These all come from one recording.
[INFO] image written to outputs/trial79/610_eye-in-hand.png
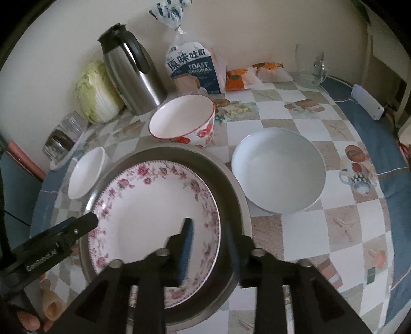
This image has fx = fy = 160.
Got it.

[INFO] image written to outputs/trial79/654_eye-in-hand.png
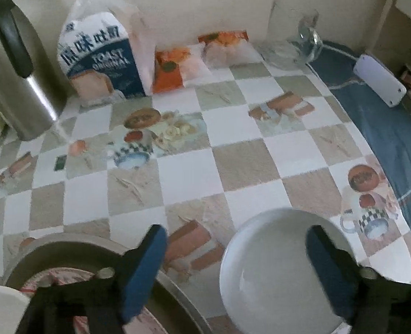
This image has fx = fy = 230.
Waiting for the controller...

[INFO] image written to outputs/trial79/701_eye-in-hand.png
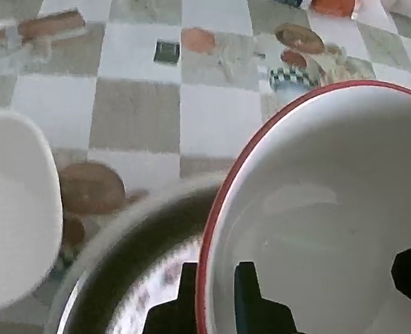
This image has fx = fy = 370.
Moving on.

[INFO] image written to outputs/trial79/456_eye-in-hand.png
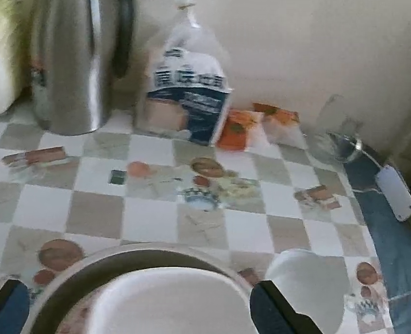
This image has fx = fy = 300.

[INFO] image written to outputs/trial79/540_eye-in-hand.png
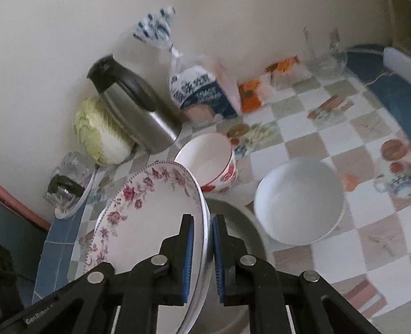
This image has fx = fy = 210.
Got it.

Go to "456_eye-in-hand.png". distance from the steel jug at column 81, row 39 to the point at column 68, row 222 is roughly 232 mm
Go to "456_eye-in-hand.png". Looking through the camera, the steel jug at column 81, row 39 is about 330 mm away.
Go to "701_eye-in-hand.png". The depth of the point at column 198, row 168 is 268 mm.
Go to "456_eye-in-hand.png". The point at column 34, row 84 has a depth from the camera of 359 mm.
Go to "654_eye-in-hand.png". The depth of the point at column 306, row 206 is 228 mm.
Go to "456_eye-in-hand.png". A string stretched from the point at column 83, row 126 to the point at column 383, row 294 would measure 550 mm.
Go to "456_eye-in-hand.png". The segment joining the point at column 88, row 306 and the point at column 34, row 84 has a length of 313 mm.
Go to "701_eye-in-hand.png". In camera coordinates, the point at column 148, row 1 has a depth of 322 mm.
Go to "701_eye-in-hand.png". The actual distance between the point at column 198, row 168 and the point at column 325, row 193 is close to 131 mm.
